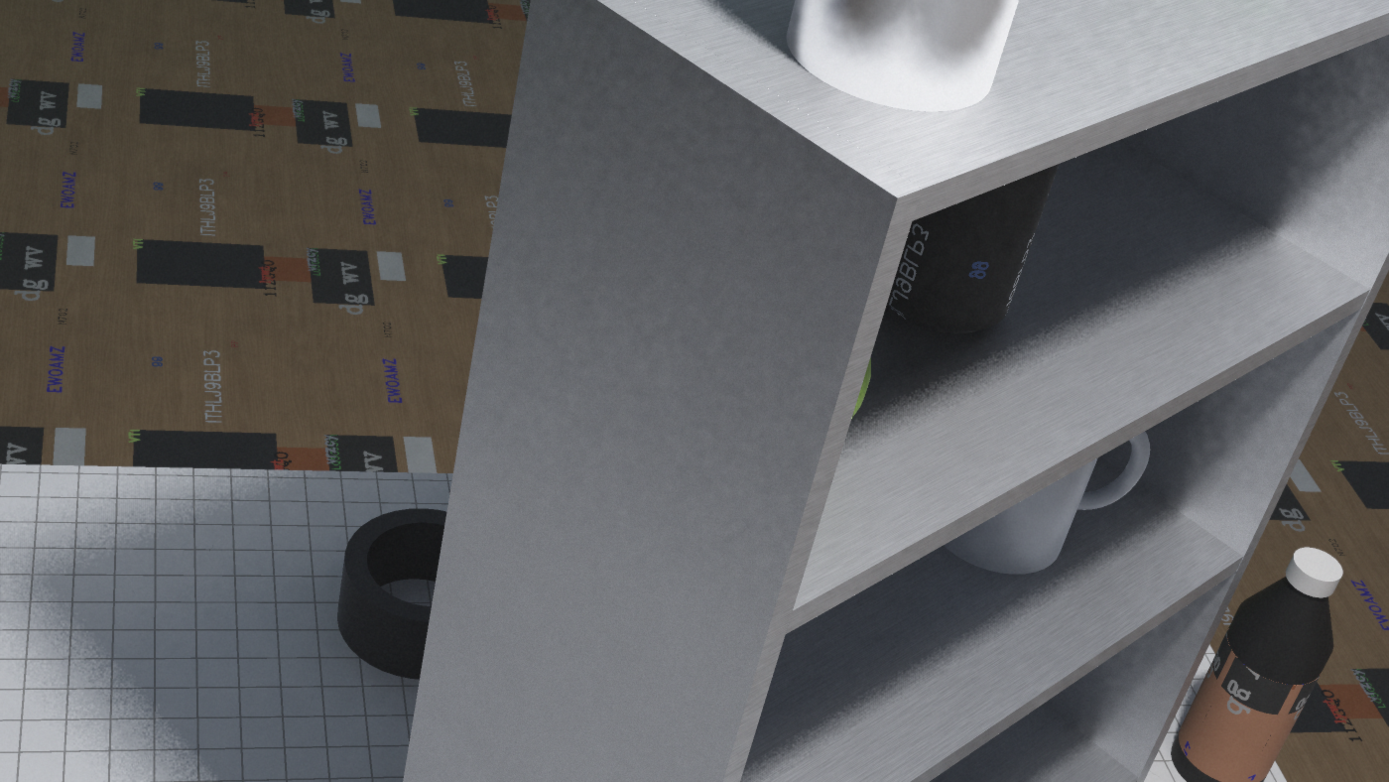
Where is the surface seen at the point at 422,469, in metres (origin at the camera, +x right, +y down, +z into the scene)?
(-0.319, 0.092, 2.351)

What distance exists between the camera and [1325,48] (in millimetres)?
816

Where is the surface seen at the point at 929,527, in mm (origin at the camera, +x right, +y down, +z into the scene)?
(94, 55, 807)

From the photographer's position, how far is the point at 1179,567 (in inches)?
44.34

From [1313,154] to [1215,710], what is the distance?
0.380m

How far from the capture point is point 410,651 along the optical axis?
120.2 cm

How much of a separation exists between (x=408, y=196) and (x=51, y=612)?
1669 mm

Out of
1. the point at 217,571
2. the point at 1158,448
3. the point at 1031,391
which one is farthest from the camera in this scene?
the point at 217,571

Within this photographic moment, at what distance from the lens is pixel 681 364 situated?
0.732 meters

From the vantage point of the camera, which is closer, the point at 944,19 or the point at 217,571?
the point at 944,19

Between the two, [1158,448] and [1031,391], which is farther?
[1158,448]

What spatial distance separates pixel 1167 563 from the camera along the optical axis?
1.127 m

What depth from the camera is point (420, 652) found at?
1.203 metres

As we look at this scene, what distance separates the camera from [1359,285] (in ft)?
3.412

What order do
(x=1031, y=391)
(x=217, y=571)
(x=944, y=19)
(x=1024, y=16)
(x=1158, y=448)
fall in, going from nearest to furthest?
(x=944, y=19)
(x=1024, y=16)
(x=1031, y=391)
(x=1158, y=448)
(x=217, y=571)

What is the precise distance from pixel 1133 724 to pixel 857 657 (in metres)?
0.306

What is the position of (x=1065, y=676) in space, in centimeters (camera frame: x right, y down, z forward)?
(19.1, 14.7, 103.4)

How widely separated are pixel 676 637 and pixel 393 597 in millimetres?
450

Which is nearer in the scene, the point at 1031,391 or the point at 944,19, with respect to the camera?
the point at 944,19

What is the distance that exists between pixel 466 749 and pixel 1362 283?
0.515 meters

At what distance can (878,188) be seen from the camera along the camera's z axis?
638mm

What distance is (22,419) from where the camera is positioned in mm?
2284

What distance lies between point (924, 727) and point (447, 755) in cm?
23.2
